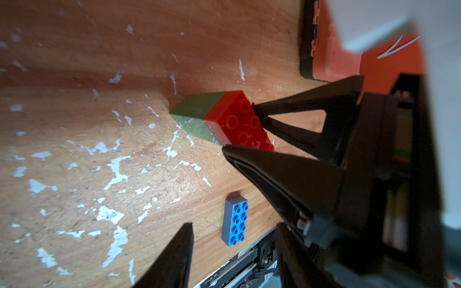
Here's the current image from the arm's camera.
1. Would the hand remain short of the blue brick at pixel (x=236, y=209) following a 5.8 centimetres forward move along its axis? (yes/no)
Yes
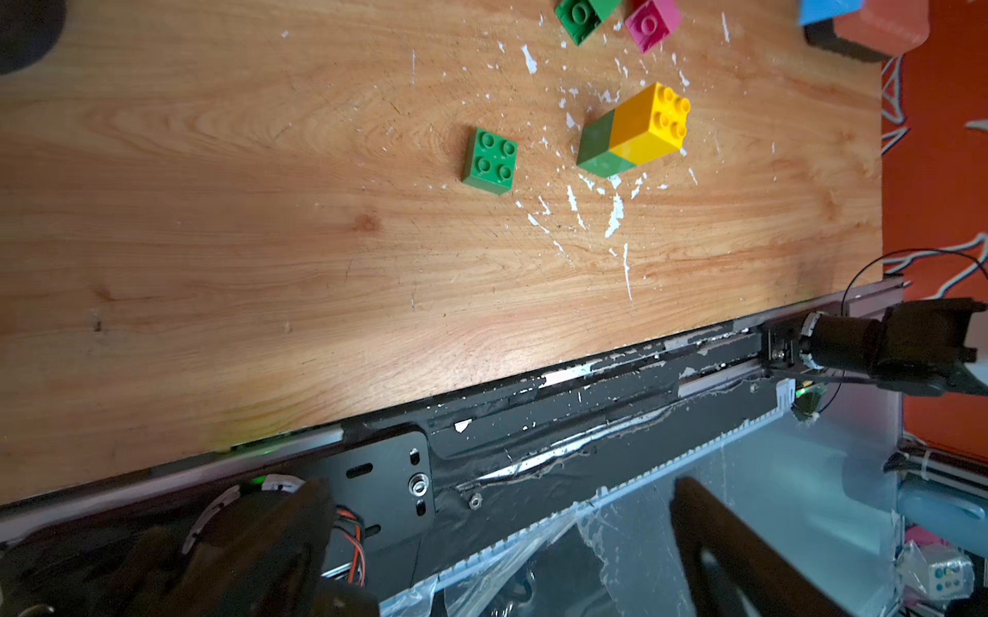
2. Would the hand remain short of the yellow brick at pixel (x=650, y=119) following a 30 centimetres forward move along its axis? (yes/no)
No
